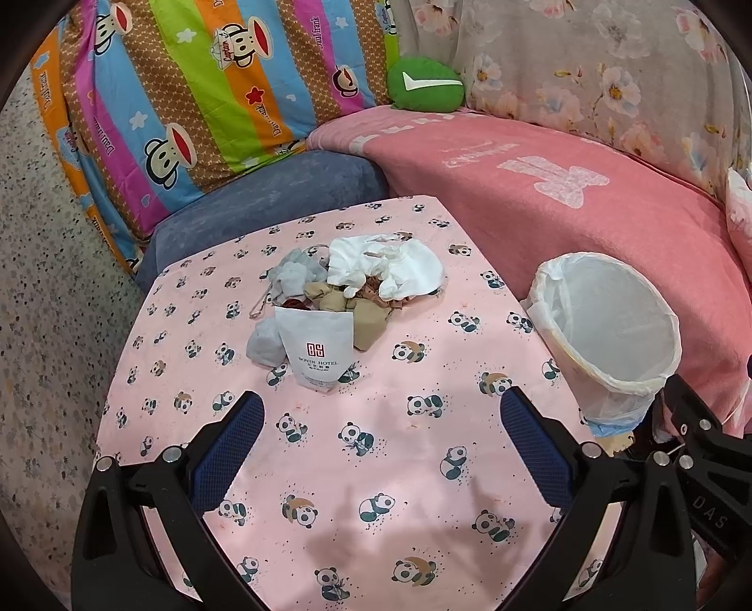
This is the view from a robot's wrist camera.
the green cushion depth estimate ... 0.998 m
the white hotel pouch grasp width ... 0.063 m
the white bag at (607,325) distance from lens ... 0.407 m
viewer distance to the white hotel pouch ... 0.245 m
real distance the white hotel pouch at (317,340) to the green cushion at (408,85) ... 1.270 m
